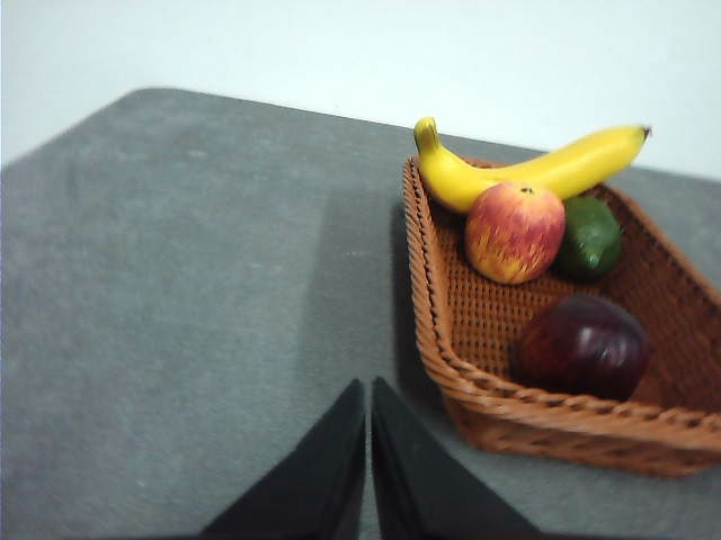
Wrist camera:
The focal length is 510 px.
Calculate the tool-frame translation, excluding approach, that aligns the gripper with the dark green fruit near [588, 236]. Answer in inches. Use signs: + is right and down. 6.3, 1.5
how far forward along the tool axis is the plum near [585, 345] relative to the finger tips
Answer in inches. 4.7
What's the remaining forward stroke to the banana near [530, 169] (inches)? 12.5
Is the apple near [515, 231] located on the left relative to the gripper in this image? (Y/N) N
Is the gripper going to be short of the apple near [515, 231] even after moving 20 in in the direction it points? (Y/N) N
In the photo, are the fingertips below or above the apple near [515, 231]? below
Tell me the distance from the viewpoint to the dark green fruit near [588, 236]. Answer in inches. 14.9
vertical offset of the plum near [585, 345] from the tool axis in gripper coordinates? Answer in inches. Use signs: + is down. 2.1
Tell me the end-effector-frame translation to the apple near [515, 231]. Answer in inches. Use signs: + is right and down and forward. 3.9, 1.0, 9.2
